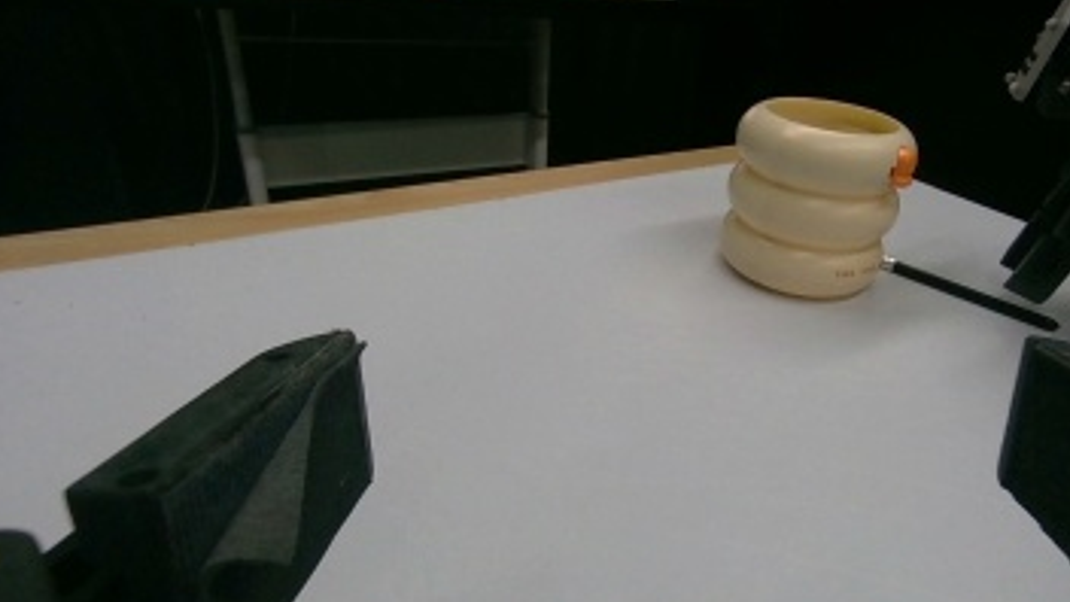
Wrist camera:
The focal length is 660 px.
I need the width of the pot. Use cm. Approximately 9.4 centimetres.
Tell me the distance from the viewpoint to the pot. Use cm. Its depth is about 36.0 centimetres.
